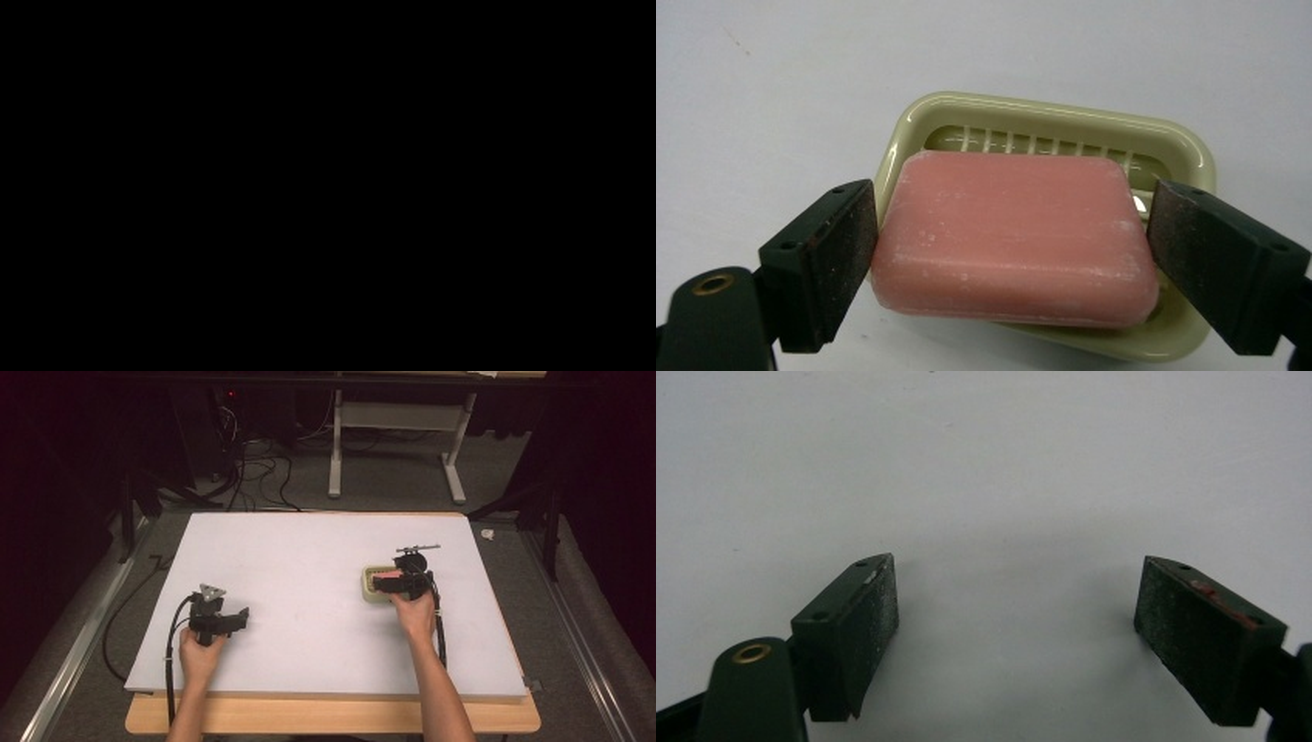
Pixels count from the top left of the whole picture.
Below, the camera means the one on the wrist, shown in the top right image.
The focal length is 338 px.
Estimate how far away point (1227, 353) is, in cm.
12.2
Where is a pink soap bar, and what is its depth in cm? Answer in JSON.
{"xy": [1015, 235], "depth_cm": 8.0}
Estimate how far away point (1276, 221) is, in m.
0.137
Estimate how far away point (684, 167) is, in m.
0.189
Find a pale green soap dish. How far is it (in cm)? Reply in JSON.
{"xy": [1043, 108], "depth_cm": 13.4}
